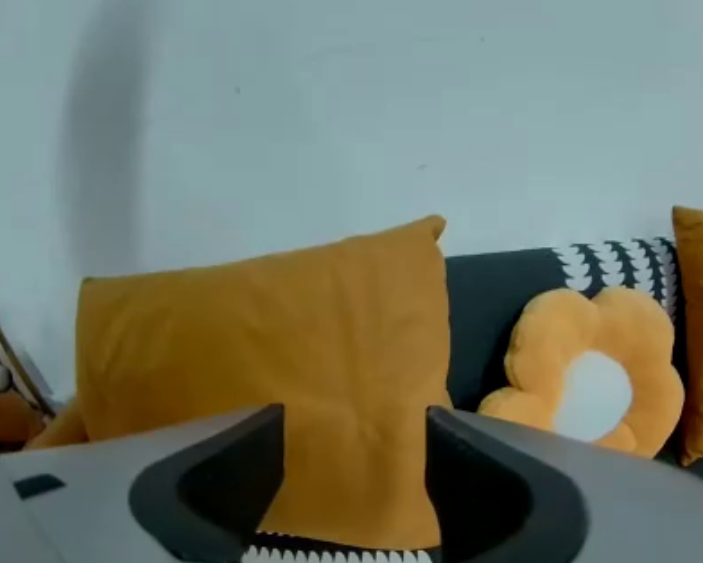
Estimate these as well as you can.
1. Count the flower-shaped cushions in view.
There is one flower-shaped cushion.
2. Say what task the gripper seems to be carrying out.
The gripper seems to be approaching a cushion, perhaps to pick it up or move it.
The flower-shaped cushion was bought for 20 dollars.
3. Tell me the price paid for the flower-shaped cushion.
20 dollars.
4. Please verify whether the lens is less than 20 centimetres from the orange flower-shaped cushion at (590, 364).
no
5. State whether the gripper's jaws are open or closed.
Open.
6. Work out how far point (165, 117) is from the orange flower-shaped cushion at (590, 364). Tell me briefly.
Around 65.4 centimetres.
